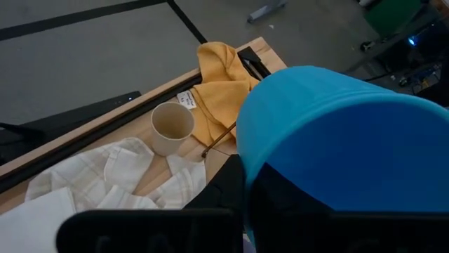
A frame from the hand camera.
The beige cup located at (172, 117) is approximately 8 centimeters in width.
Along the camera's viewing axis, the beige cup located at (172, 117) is 46 centimeters out.
